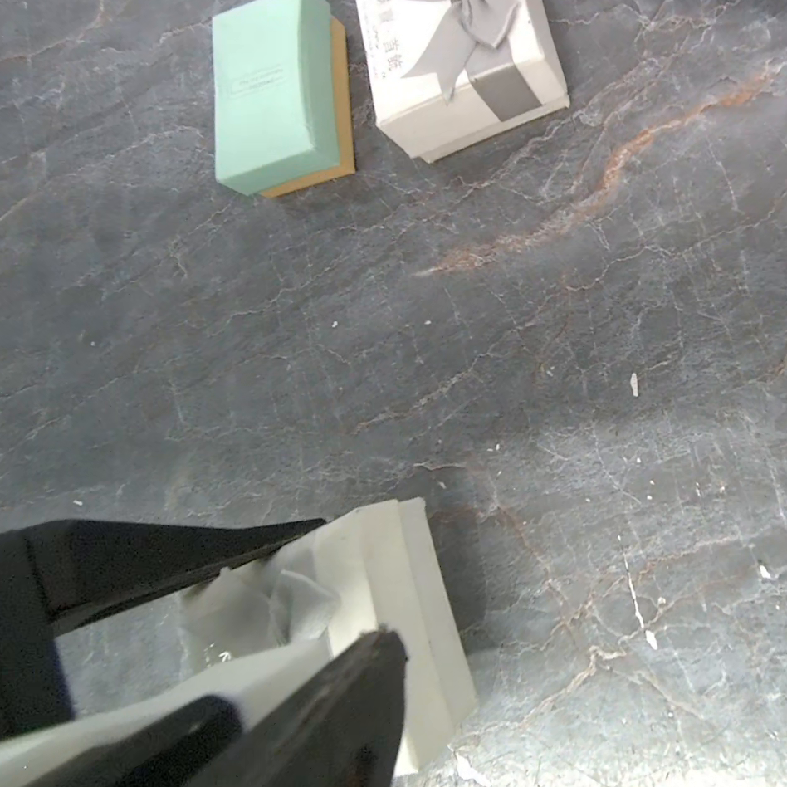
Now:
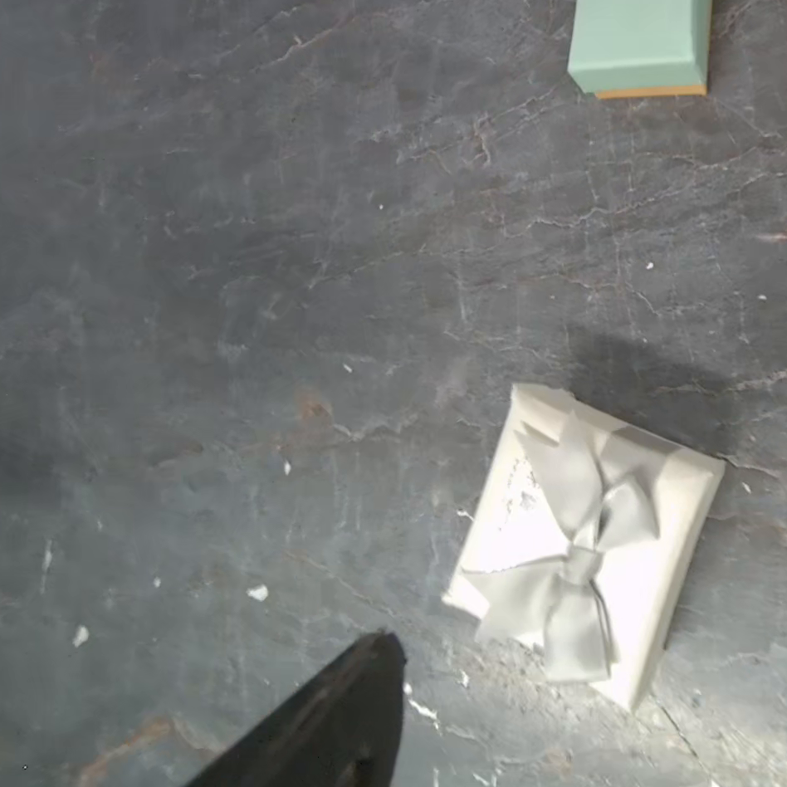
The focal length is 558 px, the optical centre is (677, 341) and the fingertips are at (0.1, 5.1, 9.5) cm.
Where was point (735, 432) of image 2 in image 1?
[426, 441]
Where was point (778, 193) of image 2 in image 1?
[425, 235]
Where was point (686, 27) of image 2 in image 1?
[303, 125]
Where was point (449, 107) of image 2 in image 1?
[144, 238]
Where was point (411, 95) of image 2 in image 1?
[108, 237]
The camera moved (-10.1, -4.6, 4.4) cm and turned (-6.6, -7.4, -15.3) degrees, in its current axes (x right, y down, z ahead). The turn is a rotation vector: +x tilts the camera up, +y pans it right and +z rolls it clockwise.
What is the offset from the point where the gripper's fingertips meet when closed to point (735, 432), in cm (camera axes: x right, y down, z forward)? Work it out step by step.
Match in image 1: (426, 441)
Lens distortion: small
Without the rotation = (426, 441) rotated by (6.6, 7.4, 15.3) degrees = (501, 317)
Shift in x = 501 − 735 = -234 px
Pixels from centre = 501 − 677 = -176 px
Depth = (focal length × move right − pixels from centre × move ahead) ÷ shift = (558 × (-10.1) − (-176) × 4.4) ÷ (-234) = (-5635.8 − (-774.4)) ÷ (-234) = -4861.4 ÷ (-234) = 20.8 cm
Right of the camera ≈ 2.2 cm
Down from the camera ≈ 3.2 cm
From the fingertips = (right, down, depth) − fingertips = (2.2, 3.2, 20.8) − (0.1, 5.1, 9.5) = (2.1, -1.9, 11.3) cm
If I closed now, would that point be between the fingertips? no
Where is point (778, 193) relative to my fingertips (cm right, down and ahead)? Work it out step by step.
Match in image 1: (425, 235)
Lens distortion: small
Without the rotation = (425, 235) rotated by (6.6, 7.4, 15.3) degrees = (544, 120)
Shift in x = 544 − 778 = -234 px
Pixels from centre = 544 − 677 = -133 px
Depth = (focal length × move right − pixels from centre × move ahead) ÷ shift = (558 × (-10.1) − (-133) × 4.4) ÷ (-234) = (-5635.8 − (-585.2)) ÷ (-234) = -5050.6 ÷ (-234) = 21.6 cm
Right of the camera ≈ 3.9 cm
Down from the camera ≈ -5.3 cm
From the fingertips = (right, down, depth) − fingertips = (3.9, -5.3, 21.6) − (0.1, 5.1, 9.5) = (3.8, -10.4, 12.1) cm
If I closed now, would that point be between the fingertips? no
